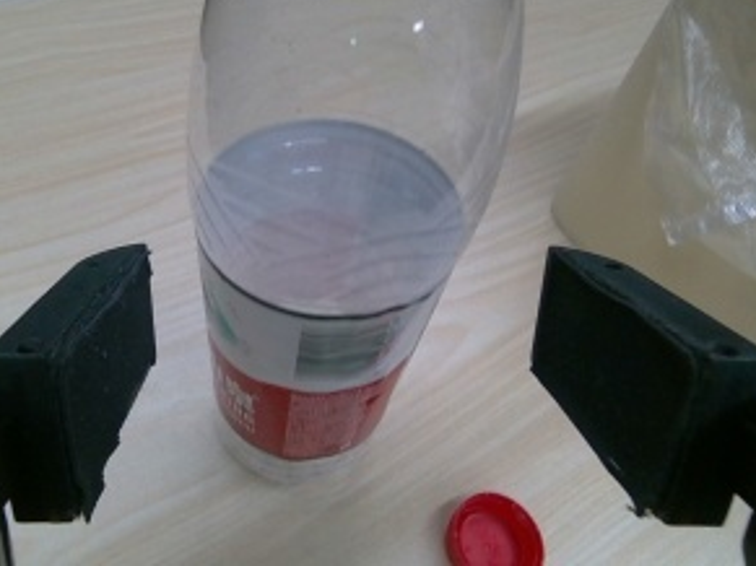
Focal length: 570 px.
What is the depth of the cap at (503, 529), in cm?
20.7
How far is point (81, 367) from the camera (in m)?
0.071
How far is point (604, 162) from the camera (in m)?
0.270
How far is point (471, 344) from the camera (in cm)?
26.1
